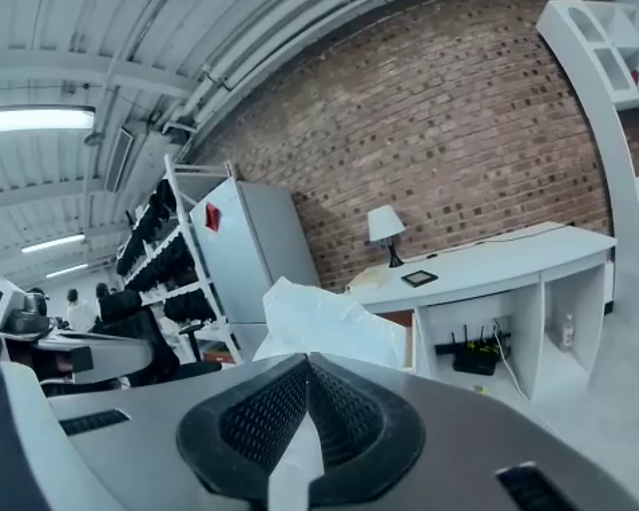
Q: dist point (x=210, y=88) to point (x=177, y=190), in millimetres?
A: Roughly 931 millimetres.
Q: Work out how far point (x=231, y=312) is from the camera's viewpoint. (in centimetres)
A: The depth is 127.7 centimetres.
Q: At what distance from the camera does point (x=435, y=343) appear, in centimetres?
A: Its depth is about 122.6 centimetres.
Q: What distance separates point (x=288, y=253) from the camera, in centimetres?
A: Roughly 128.5 centimetres from the viewpoint.
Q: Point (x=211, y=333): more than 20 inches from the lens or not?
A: yes
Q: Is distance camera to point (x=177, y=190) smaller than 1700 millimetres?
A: yes
